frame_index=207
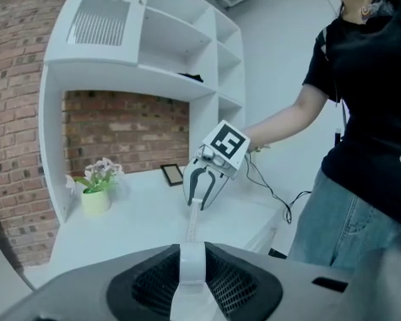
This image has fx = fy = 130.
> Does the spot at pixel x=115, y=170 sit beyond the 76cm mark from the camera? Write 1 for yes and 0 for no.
0
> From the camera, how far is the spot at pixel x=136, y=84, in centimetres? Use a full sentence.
The photo places the spot at pixel x=136, y=84 at a depth of 50.0cm.
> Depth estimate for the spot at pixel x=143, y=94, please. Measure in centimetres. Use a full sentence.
The spot at pixel x=143, y=94 lies at roughly 66.6cm from the camera.
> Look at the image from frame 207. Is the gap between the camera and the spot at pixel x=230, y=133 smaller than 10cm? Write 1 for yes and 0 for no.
0
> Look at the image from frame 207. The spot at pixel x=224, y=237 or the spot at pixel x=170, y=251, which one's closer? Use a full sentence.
Between the spot at pixel x=170, y=251 and the spot at pixel x=224, y=237, the lens is nearest to the spot at pixel x=170, y=251.
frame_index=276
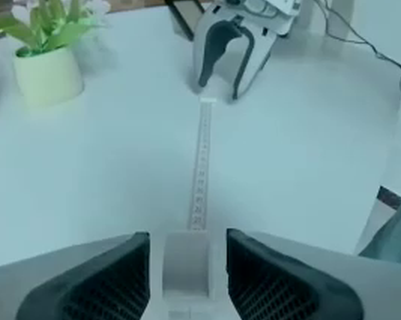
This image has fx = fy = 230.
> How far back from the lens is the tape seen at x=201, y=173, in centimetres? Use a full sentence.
The camera sees the tape seen at x=201, y=173 at a depth of 22.2cm.
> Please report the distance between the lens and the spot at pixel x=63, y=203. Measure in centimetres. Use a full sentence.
Relative to the camera, the spot at pixel x=63, y=203 sits at a depth of 18.3cm.
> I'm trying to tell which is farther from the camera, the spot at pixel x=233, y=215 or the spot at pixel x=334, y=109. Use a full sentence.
Of the spot at pixel x=233, y=215 and the spot at pixel x=334, y=109, the one farther from the camera is the spot at pixel x=334, y=109.
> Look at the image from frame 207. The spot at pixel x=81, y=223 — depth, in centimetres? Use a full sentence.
The distance between the lens and the spot at pixel x=81, y=223 is 26.8cm.
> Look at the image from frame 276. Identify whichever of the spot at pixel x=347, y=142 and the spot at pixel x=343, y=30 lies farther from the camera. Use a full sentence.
Of the spot at pixel x=347, y=142 and the spot at pixel x=343, y=30, the one sitting further away is the spot at pixel x=343, y=30.
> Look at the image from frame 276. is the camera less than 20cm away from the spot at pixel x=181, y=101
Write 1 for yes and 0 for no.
0
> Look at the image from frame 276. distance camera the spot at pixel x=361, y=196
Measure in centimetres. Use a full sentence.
The range from the camera to the spot at pixel x=361, y=196 is 20.7cm.
